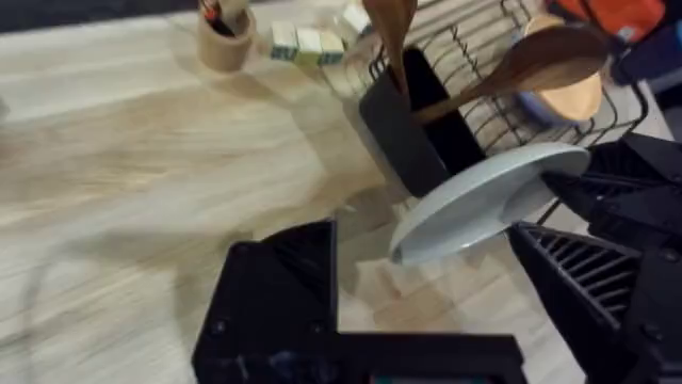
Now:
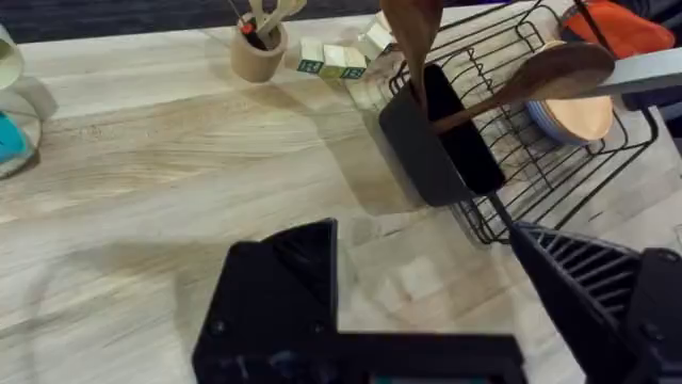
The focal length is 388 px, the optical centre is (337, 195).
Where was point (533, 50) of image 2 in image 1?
[519, 26]
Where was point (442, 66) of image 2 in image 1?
[424, 49]
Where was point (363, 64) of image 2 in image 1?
[341, 48]
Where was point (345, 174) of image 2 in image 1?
[326, 167]
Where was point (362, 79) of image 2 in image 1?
[341, 63]
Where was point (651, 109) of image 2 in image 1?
[641, 84]
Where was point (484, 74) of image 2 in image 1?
[469, 53]
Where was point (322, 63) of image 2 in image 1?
[296, 49]
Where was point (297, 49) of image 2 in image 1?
[269, 34]
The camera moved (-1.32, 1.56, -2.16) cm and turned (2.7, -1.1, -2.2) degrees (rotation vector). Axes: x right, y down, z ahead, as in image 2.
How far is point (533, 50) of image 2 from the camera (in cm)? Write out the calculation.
In image 1: (519, 26)
Lens distortion: small
Without the rotation = (519, 26) rotated by (-2.7, 1.1, 2.2) degrees = (531, 53)
Disparity in y = 53 - 50 = 3 px, too small to triangulate
Depth ≈ 71.2 cm
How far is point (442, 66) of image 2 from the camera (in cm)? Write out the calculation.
In image 1: (424, 49)
Lens distortion: small
Without the rotation = (424, 49) rotated by (-2.7, 1.1, 2.2) degrees = (436, 72)
Disparity in x = 436 - 442 = -6 px, too small to triangulate
Depth ≈ 61.5 cm
